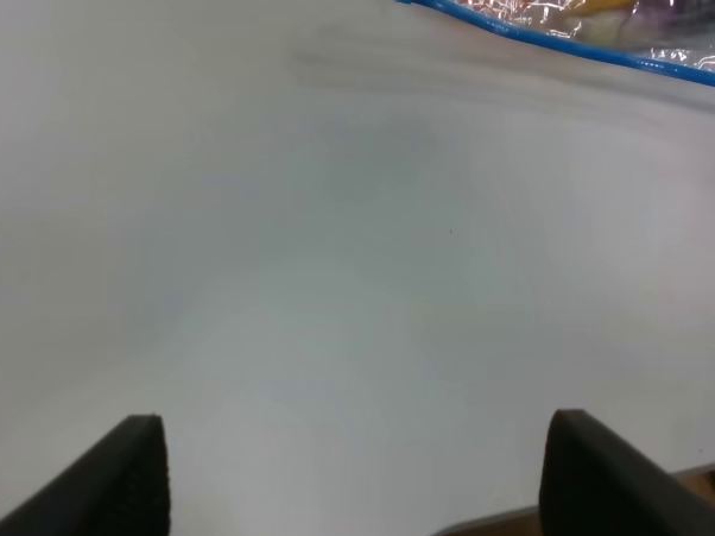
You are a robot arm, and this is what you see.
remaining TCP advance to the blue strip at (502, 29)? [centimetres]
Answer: ~42.7 cm
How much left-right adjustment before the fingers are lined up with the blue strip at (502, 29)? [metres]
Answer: right by 0.110 m
